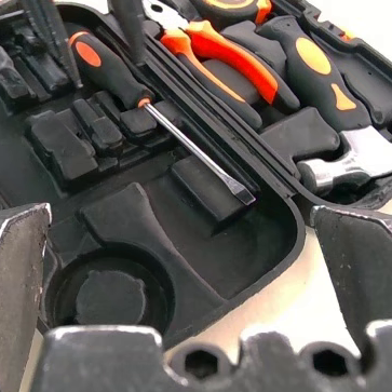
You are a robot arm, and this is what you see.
At what distance from the camera does the spot at 376,227 appear? A rough figure will do. Answer: 0.08 meters
How far apart are the spot at 136,309 and the hammer near 359,159 in real space, point to point? A rough figure will do. Answer: 0.16 meters
Need depth of the spot at 132,19 from the camera. A rough figure will do. Answer: 0.26 meters
